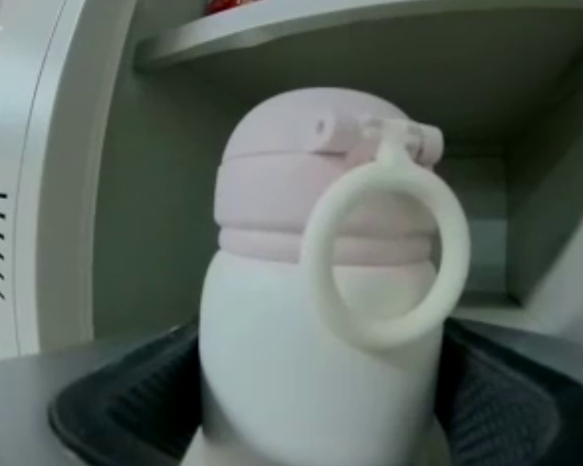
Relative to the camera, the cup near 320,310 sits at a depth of 0.056 m.
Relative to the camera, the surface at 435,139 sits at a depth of 0.059 m.
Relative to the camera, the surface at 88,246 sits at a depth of 0.129 m.
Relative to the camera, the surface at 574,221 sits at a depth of 0.172 m.
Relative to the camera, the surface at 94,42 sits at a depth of 0.114 m.
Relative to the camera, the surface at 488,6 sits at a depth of 0.083 m.
